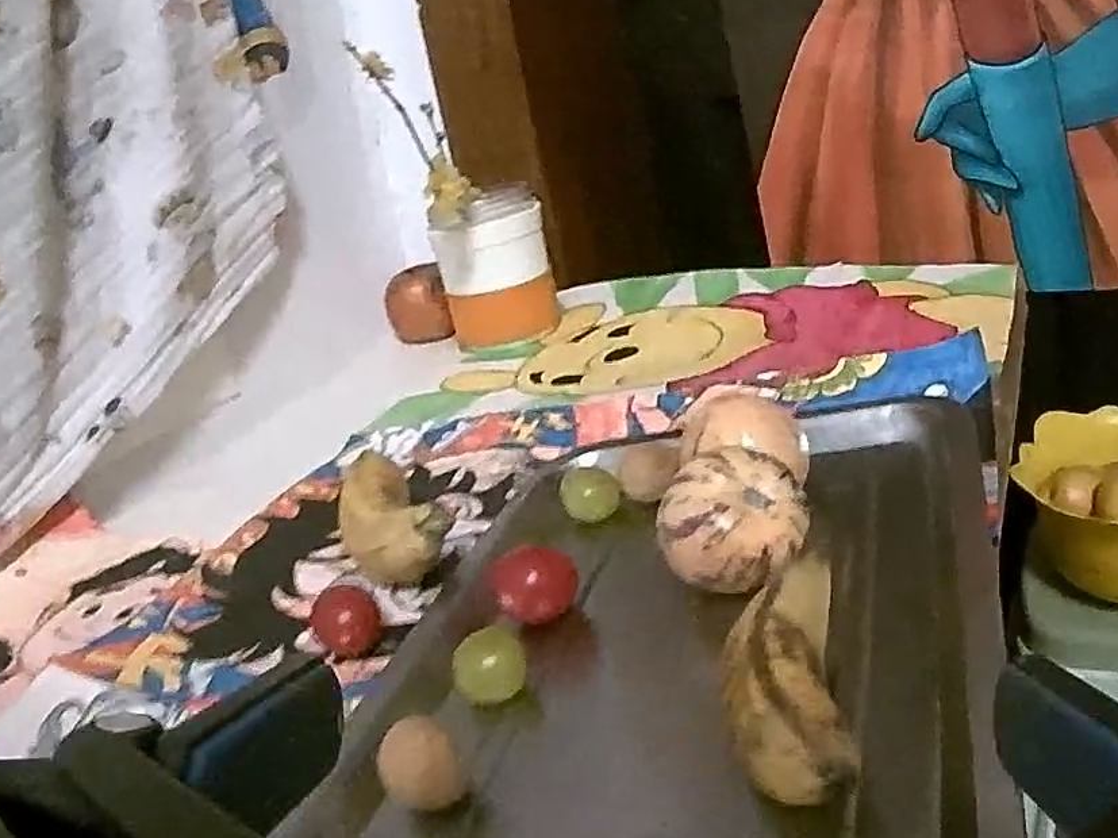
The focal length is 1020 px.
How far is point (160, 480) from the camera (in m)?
0.585
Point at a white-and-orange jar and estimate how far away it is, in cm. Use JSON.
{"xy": [495, 275], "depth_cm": 69.2}
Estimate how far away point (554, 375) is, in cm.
64.2
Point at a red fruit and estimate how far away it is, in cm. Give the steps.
Position in the image: (536, 581)
Endpoints: (497, 606), (574, 564)
Apparent size = sqrt((574 - 497)^2 + (606 - 564)^2) = 88 px
True size: about 3.2 cm
Distance = focal length * true size / apparent size = 1020 * 3.2 / 88 = 37.1 cm
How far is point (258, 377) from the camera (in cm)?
67.8
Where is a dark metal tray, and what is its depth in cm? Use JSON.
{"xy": [941, 572], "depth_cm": 33.0}
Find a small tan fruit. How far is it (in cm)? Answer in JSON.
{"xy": [423, 761], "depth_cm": 27.4}
